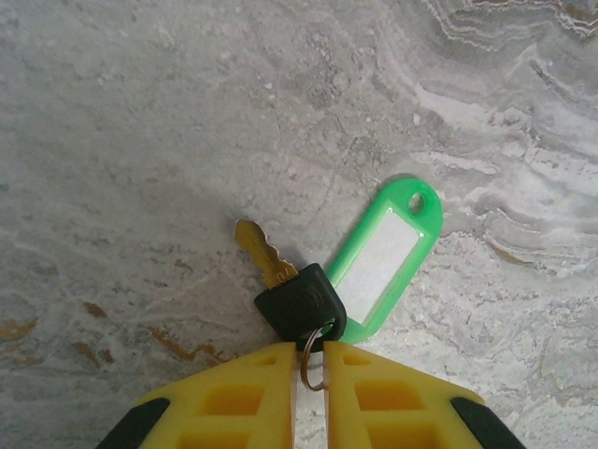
Operator: How far off is the green plastic tag seen at <384, 257> from whoever took this picture?
Options: 19 cm | 10 cm | 70 cm | 36 cm
Robot: 10 cm
Operator: Measure the straight-line distance from the key seen at <297, 301> to the green plastic tag seen at <384, 257>. A rough figure will do.
Robot: 3 cm
Operator: Find the depth of the key seen at <297, 301>.
Options: 9 cm | 6 cm
Robot: 9 cm
